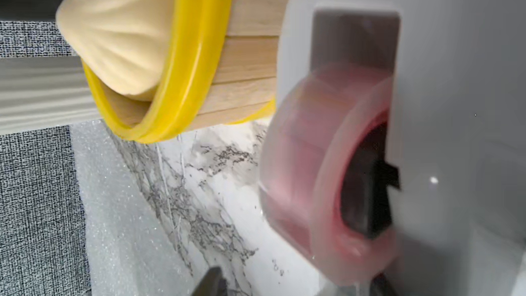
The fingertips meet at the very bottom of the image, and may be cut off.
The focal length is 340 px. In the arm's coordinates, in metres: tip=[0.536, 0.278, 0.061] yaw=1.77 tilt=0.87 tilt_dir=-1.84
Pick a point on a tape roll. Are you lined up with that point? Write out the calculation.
Tape roll: pixel (339, 102)
Where the gripper would land if lowered vertically: (318, 277)
Offset right in the picture ~ 0.024 m
Offset up in the picture ~ 0.053 m
Picture right, in the arm's axes = (cos(yaw), sin(yaw)) = (cos(1.77), sin(1.77)) = (-0.198, 0.980)
Picture up, in the arm's axes = (-sin(yaw), cos(yaw)) = (-0.980, -0.198)
Move = offset right * picture right + offset up * picture up = 0.024 * (-0.198, 0.980) + 0.053 * (-0.980, -0.198) = (-0.057, 0.013) m
Goal = tip + move = (0.536, 0.278) + (-0.057, 0.013) = (0.479, 0.291) m
Length of the move = sqrt((-0.057)**2 + 0.013**2) = 0.058 m
Lined up (within 0.02 m)? 0.058 >= 0.02, so no
